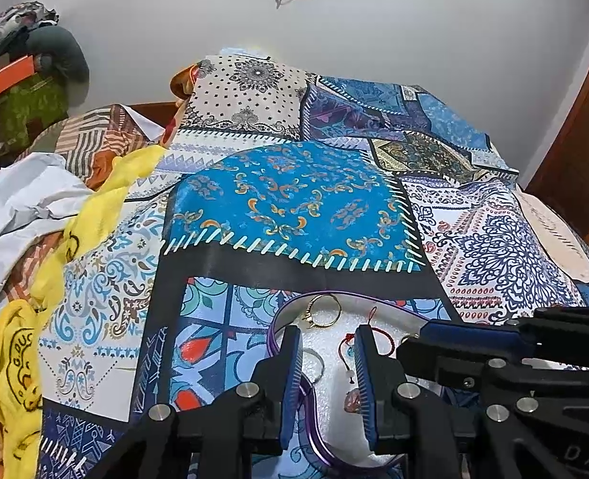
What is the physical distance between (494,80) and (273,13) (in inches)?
51.25

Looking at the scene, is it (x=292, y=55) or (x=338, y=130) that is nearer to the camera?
(x=338, y=130)

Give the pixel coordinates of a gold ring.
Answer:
(322, 312)

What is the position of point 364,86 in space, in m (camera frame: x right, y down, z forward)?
(0.187, -0.442, 0.741)

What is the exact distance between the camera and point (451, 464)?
0.043 meters

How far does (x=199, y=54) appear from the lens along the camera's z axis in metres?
1.152

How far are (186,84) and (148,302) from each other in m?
0.557

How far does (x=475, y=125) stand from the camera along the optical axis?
1.505 m

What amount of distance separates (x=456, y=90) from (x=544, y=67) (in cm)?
75.8

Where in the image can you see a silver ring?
[314,365]

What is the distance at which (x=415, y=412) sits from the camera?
0.208 ft

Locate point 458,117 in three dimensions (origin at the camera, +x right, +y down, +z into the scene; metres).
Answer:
(0.452, -0.360, 0.688)

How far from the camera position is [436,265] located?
0.788 ft

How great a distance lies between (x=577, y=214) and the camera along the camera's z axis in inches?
47.64

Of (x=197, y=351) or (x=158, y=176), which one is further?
(x=158, y=176)

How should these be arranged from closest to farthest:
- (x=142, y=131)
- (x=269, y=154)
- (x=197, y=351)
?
(x=197, y=351)
(x=269, y=154)
(x=142, y=131)

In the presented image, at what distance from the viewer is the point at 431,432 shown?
0.054m

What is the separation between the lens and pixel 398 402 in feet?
0.225

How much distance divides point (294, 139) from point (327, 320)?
1.323 ft
